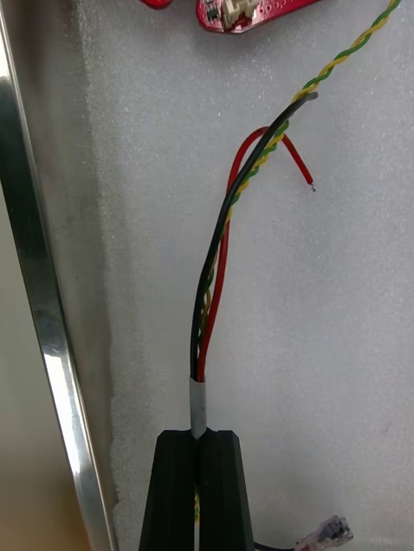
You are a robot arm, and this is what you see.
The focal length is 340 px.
Estimate the camera's range to the point at (x=325, y=392).
[A] 3.3 in [B] 8.2 in [C] 5.2 in [D] 12.7 in
[C]
how far is the point at (x=325, y=392) from the point at (x=385, y=352) in real life
[A] 0.6 in [B] 2.0 in [C] 1.1 in
[C]
Judging from the image, how far is the point at (x=258, y=80) from the point at (x=303, y=99) (inches)?
0.6 in
How far would I have to move to get from the point at (x=402, y=218) to the point at (x=82, y=210) in a straight line?
[A] 2.4 in [B] 4.2 in [C] 7.2 in [D] 12.4 in
[B]
How far off is the point at (x=258, y=80) from whoever took this picture?
[A] 1.7 in [B] 2.6 in [C] 4.1 in
[C]
Looking at this photo, what's the depth of the point at (x=303, y=99)?
[A] 4.0 in [B] 2.7 in [C] 6.0 in
[A]
Tell me the distance between the camera and the point at (x=82, y=210).
[A] 1.1 in [B] 4.6 in [C] 2.2 in [D] 0.5 in
[B]
Tell me the distance from the viewpoint to the point at (x=385, y=352).
[A] 7.0 in [B] 4.9 in
[B]
